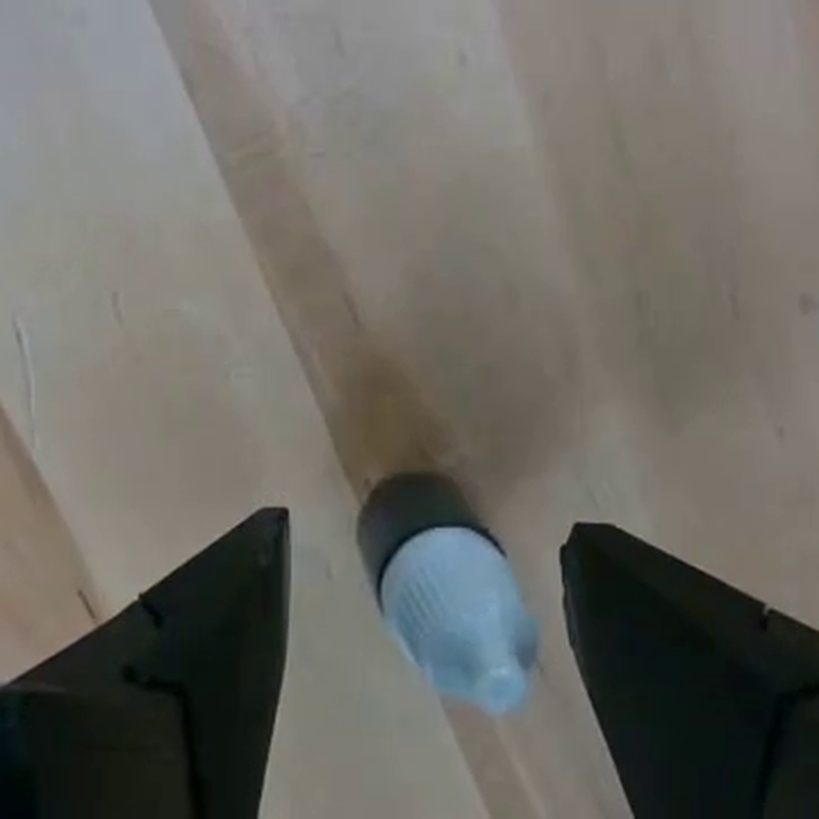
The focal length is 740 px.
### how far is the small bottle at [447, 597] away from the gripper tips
25 millimetres.

